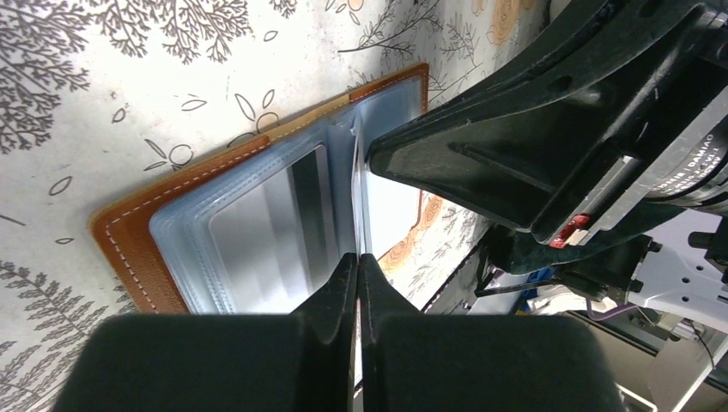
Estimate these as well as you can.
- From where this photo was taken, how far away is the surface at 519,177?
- about 157 mm
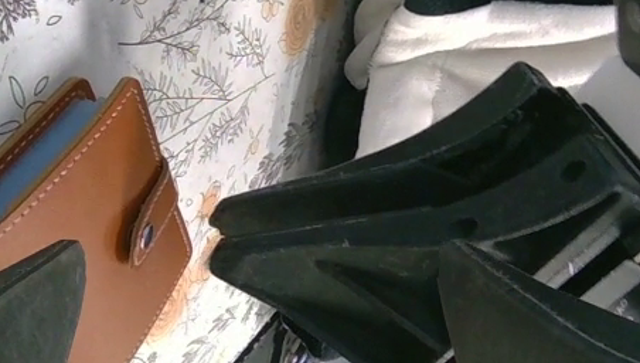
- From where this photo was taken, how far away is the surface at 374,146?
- about 373 mm
